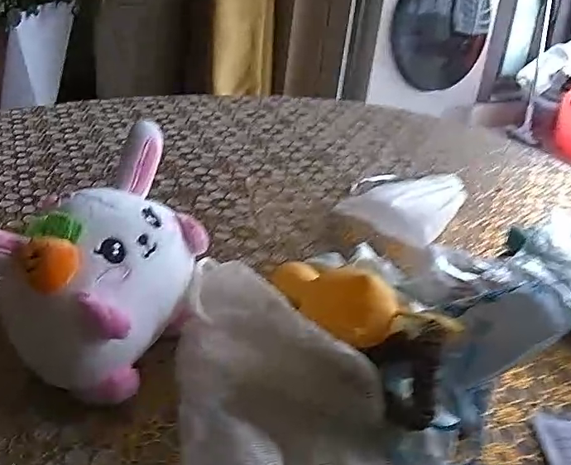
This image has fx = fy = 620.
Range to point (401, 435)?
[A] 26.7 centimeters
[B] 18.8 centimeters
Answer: A
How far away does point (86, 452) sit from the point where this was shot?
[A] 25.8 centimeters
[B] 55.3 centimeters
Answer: A
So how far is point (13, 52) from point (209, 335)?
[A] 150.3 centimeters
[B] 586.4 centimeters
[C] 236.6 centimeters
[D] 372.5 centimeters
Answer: A
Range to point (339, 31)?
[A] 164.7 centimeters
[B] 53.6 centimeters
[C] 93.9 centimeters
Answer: A
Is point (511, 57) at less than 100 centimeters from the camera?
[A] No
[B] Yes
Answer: A
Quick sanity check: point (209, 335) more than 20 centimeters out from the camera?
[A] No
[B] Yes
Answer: B
